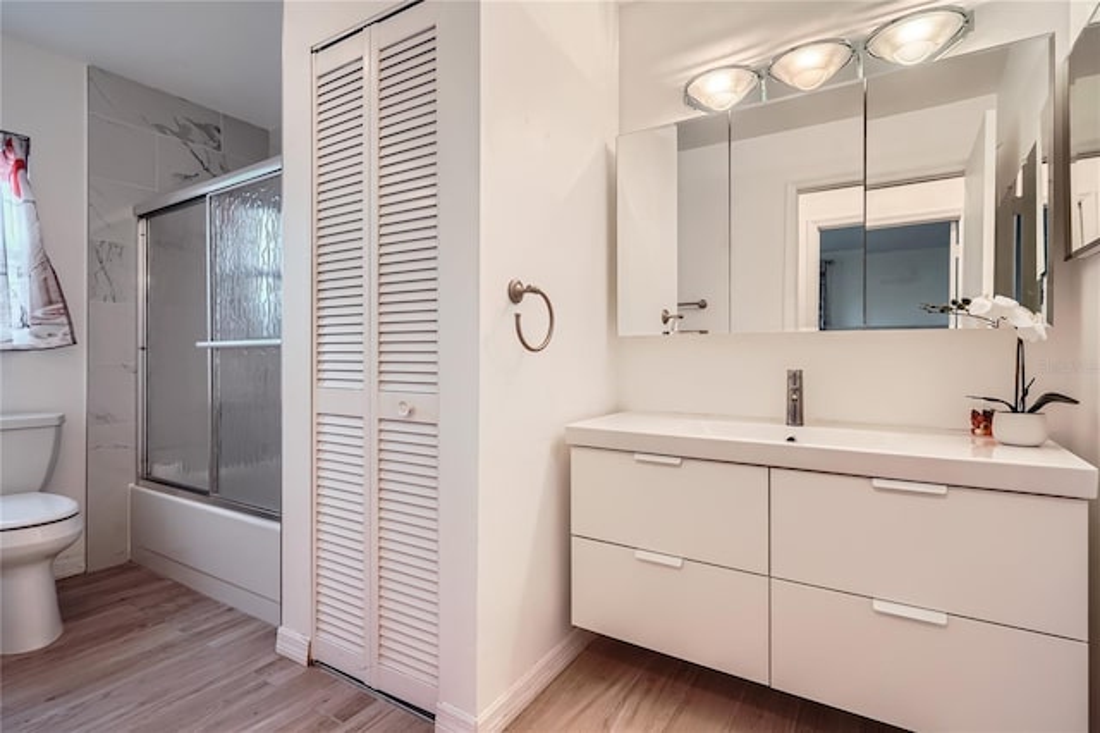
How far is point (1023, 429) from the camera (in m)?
1.332
